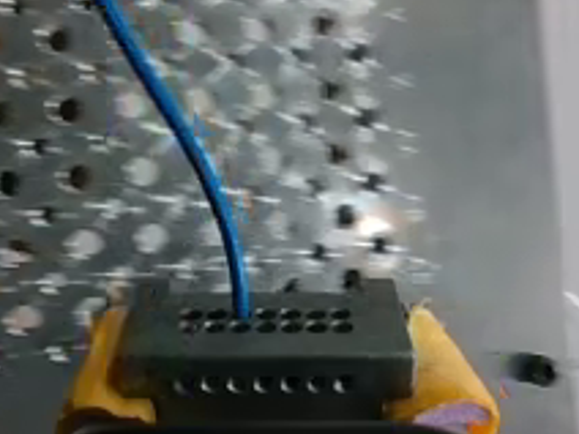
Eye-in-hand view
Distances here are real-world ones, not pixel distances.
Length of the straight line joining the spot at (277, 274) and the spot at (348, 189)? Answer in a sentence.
Going straight from the spot at (277, 274) to the spot at (348, 189) covers 3.4 cm.
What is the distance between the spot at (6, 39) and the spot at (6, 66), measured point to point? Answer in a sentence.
A straight line from the spot at (6, 39) to the spot at (6, 66) would be 0.8 cm long.
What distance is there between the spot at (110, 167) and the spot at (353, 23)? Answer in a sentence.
From the spot at (110, 167) to the spot at (353, 23) it is 8.6 cm.
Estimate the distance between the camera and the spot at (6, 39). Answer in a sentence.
The estimated depth of the spot at (6, 39) from the camera is 23.1 cm.
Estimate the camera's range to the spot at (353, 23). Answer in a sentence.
Measured from the camera, the spot at (353, 23) is 25.4 cm away.
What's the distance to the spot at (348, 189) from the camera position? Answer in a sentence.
From the lens, the spot at (348, 189) is about 25.5 cm away.
